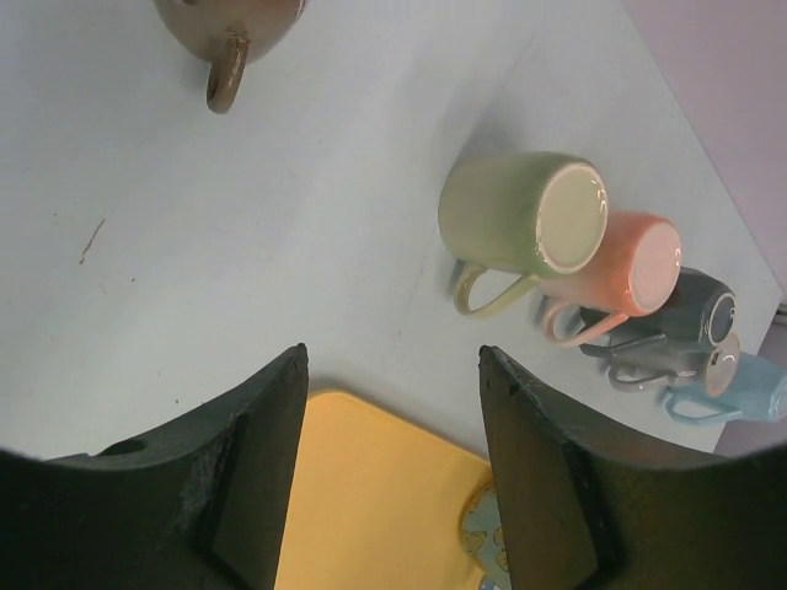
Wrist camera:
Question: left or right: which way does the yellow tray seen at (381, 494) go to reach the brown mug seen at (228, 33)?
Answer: Left

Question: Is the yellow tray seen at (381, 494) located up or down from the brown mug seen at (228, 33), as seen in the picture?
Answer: Down

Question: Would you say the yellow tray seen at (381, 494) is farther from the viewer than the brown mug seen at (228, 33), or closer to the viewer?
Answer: Farther

